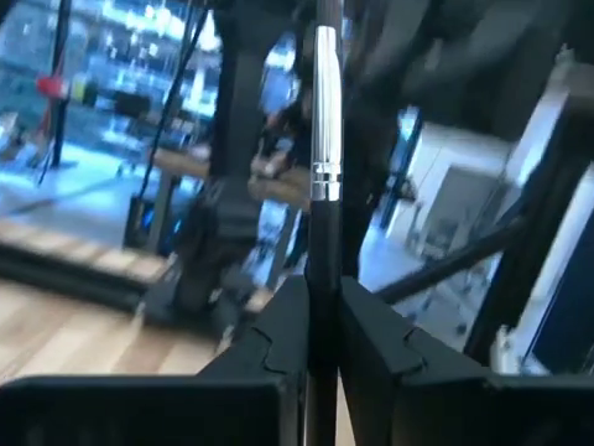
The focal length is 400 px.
Guess how far the brush at (323, 148) is from the lens. Tell me briefly.

About 10.1 cm.

Which of these two is further from the camera: the spot at (550, 322), the spot at (47, 343)? Answer in a sentence.

My answer is the spot at (550, 322).

Depth of the spot at (104, 51) minus depth of the spot at (507, 91)? Answer in a sentence.

I'd say 362.1 cm.

camera to the spot at (512, 65) distance pls
Answer in a sentence.

Its depth is about 16.7 cm.

closer one? the spot at (103, 336) / the spot at (458, 92)
Answer in a sentence.

The closer one is the spot at (458, 92).

Please determine how far apart the brush at (323, 148) and the spot at (458, 92) are. Tell me briefly.

Roughly 10.3 cm.

What's the spatial distance between the spot at (550, 322) and the spot at (507, 91)? Answer in a sentence.

It's about 283.1 cm.

